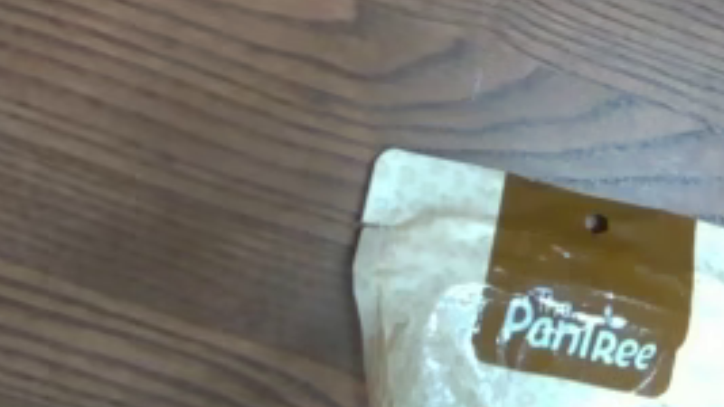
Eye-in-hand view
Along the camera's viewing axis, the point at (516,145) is 12in out.
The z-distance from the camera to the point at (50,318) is 12in.
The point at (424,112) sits 12in from the camera.
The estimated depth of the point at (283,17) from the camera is 12in.
